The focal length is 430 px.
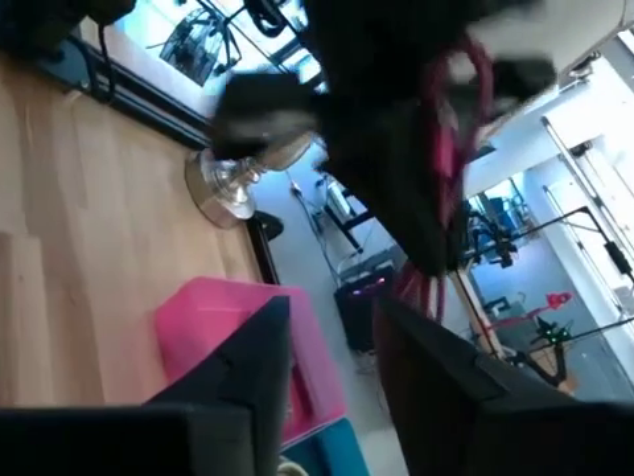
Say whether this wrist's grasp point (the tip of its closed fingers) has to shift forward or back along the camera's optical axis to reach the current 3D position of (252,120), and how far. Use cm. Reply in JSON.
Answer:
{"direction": "forward", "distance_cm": 5.3}

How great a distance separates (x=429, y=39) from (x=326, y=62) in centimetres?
4.8

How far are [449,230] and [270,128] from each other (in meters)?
0.099

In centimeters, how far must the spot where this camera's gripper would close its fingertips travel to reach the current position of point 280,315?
2.2

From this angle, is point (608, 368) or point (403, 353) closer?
point (403, 353)

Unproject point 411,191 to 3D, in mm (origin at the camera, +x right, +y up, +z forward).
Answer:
(43, 22, 199)

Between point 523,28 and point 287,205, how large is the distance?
2741 mm

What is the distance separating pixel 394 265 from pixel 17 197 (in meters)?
2.867

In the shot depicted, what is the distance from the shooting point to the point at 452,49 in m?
0.199

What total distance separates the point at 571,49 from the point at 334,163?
1.371ft

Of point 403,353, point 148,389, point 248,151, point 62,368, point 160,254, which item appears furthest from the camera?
point 160,254

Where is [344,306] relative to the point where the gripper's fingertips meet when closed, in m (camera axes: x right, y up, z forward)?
(0.183, -0.465, 2.959)

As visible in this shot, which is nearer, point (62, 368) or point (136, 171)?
point (62, 368)

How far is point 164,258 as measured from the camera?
509mm

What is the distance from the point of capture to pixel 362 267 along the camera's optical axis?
3313 mm

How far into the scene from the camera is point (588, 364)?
3970 mm

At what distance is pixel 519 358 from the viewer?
3.143m

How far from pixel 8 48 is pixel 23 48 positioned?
0.55 inches

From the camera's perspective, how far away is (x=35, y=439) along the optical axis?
34 mm

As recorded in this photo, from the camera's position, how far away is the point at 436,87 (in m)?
0.201

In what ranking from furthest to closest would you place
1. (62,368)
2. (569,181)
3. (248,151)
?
(569,181) → (62,368) → (248,151)

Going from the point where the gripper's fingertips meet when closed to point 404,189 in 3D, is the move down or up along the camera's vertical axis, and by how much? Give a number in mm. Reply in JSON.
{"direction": "up", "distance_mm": 40}

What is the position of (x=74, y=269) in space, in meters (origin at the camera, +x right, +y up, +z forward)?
(-0.229, -0.029, 0.391)

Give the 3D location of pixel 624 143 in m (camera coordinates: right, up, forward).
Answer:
(3.075, 0.949, 4.398)

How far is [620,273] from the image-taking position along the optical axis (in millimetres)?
3213

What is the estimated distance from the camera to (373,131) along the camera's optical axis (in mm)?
184
